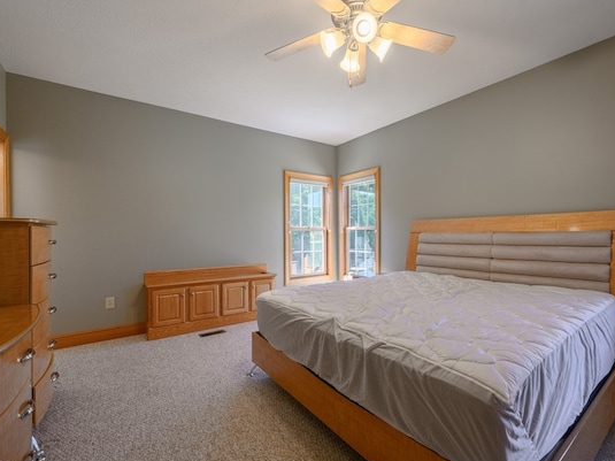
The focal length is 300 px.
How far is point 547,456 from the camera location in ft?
3.33

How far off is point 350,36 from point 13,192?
3.40 meters

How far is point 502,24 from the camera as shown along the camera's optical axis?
2.12 m

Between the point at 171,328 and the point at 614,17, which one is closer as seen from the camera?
the point at 614,17

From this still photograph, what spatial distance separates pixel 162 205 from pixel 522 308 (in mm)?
3807

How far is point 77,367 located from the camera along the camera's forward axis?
2774 millimetres

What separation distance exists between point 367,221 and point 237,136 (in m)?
2.31

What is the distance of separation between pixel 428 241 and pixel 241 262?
2567 millimetres

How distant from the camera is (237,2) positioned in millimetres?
2055

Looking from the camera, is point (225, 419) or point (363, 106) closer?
point (225, 419)

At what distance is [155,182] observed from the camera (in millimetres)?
3783

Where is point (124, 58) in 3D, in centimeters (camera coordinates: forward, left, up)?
(278, 158, 151)

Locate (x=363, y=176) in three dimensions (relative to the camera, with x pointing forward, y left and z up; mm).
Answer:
(4647, -910, 847)

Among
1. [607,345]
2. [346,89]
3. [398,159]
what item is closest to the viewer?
[607,345]

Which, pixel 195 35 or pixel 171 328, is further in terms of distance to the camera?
pixel 171 328

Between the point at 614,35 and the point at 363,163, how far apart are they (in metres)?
2.96

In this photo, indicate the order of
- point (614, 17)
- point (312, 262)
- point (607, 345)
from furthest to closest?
1. point (312, 262)
2. point (614, 17)
3. point (607, 345)

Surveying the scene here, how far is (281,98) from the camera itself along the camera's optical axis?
3.45 meters

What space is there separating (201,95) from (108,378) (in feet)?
9.49

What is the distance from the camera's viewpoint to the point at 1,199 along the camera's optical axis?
2.97 meters

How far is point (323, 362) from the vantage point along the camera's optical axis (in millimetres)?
1655

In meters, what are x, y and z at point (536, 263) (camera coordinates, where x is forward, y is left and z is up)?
(2.51, -2.06, -0.30)

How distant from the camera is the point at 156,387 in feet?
7.77
